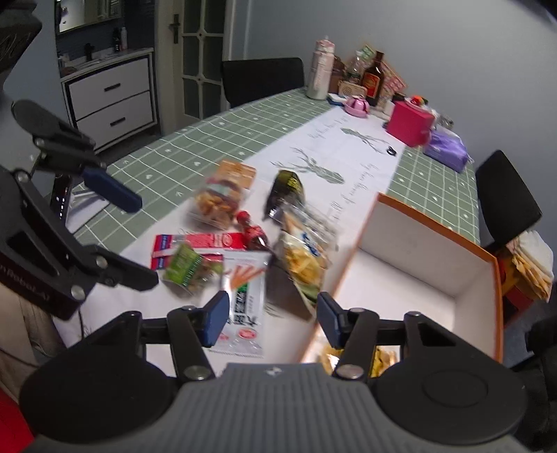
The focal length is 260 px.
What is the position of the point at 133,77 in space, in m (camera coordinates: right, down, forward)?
(-1.060, -1.183, 1.482)

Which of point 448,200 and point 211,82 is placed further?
point 211,82

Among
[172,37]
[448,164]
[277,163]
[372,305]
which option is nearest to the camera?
[372,305]

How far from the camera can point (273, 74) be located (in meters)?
0.889

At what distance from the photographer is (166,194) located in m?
0.442

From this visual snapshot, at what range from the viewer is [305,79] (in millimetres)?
1050

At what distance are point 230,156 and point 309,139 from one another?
0.224m

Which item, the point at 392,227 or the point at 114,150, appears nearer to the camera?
the point at 392,227

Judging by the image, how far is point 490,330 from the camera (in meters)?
0.214

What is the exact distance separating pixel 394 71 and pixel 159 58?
1.643 meters

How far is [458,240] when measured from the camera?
298 millimetres

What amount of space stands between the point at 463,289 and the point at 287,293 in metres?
0.285

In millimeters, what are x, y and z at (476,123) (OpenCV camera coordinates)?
(821, -453, 754)

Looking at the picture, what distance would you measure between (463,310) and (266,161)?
474 millimetres

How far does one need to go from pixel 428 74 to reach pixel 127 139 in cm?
211.5

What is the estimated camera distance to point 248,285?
0.319 m

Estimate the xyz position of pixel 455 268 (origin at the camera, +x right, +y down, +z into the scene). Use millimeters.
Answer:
(272, 50, 324)

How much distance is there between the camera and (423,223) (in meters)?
0.315

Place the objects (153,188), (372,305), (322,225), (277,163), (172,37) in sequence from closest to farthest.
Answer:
(372,305)
(322,225)
(153,188)
(277,163)
(172,37)

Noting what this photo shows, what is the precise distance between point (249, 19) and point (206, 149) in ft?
3.426

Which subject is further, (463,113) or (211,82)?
(211,82)

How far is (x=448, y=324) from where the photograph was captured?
319mm

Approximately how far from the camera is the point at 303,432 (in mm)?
36
